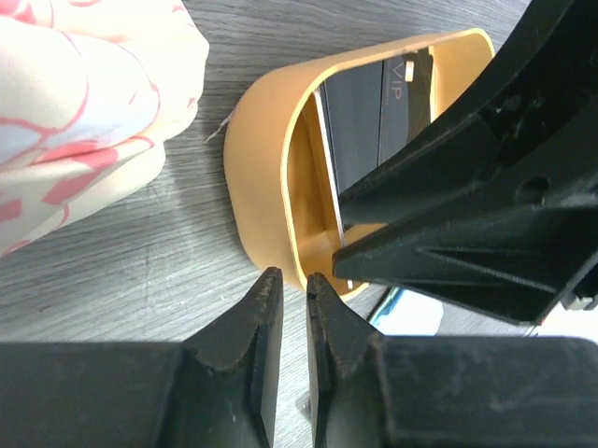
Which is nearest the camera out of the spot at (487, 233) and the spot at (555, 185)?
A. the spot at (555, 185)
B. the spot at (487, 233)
A
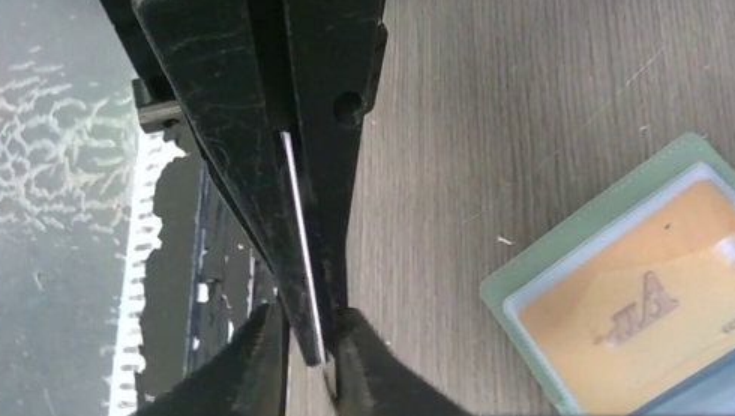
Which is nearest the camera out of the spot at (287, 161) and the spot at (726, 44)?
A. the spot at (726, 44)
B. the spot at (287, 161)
B
